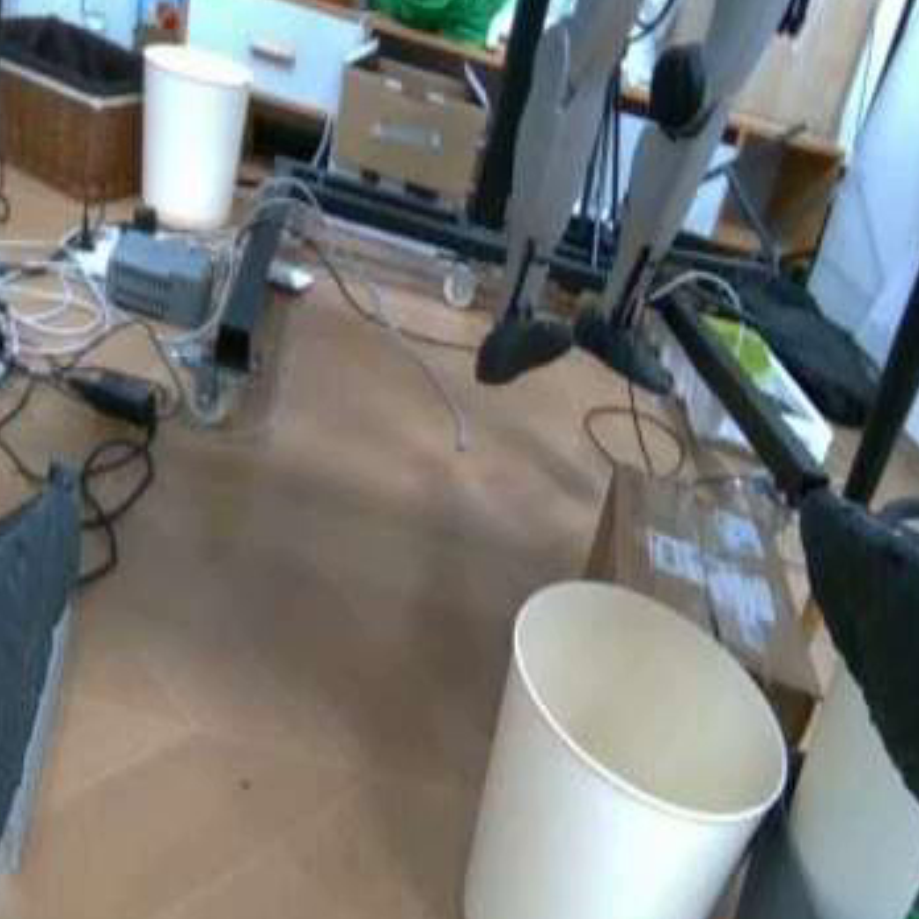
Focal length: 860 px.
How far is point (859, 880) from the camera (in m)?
0.561
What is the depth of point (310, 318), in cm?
177.9
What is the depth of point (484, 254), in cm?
194.4
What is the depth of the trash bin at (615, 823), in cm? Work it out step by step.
True size ≈ 20.0 cm
Opposite edges: (484, 798), (744, 848)
Apparent size = sqrt((744 - 484)^2 + (848 - 798)^2) = 265 px
Depth = focal length * true size / apparent size = 860 * 20.0 / 265 = 64.9 cm
